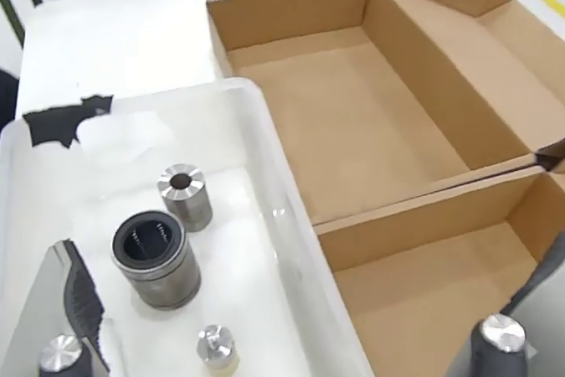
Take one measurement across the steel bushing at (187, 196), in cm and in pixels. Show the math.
True size: about 6.0 cm
Edge pixels: (172, 166), (203, 228)
Size in the image = sqrt((203 - 172)^2 + (228 - 166)^2) = 69 px
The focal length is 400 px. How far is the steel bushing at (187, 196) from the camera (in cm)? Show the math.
Depth = focal length * true size / size in the image = 400 * 6.0 / 69 = 34.8 cm
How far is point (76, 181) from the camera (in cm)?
35.4
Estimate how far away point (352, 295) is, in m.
0.329
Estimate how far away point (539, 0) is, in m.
1.707
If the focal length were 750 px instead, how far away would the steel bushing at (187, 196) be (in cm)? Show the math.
Depth = focal length * true size / size in the image = 750 * 6.0 / 69 = 65.2 cm
